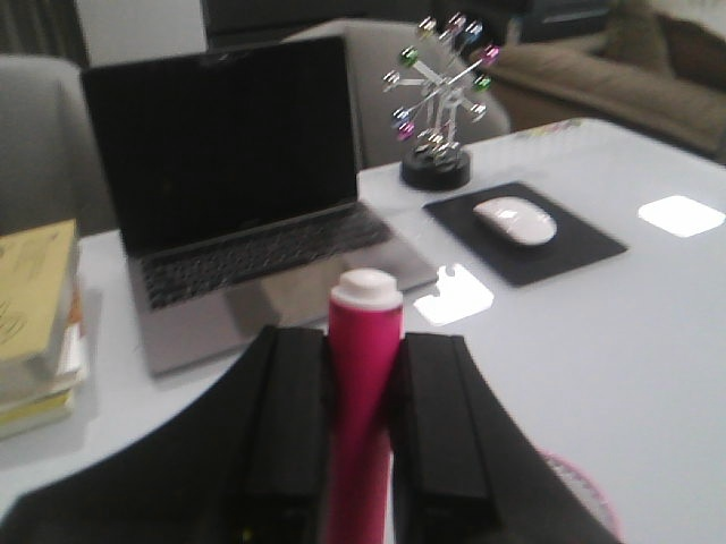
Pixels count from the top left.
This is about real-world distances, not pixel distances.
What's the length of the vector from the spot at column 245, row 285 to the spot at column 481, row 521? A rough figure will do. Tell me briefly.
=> Approximately 54 centimeters.
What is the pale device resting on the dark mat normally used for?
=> It is a computer mouse, which is normally used to move a pointer and select items on a screen.
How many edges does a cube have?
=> Twelve edges
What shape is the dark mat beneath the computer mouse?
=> The dark mat is rectangular.
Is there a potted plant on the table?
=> No, there is no potted plant on the table.
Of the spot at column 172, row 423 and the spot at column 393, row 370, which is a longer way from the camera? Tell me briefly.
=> The spot at column 393, row 370 lies farther out.
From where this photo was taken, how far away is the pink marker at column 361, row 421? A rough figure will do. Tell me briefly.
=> 11 centimeters or so.
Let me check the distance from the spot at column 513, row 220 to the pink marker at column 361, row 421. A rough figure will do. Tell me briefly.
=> About 59 centimeters apart.
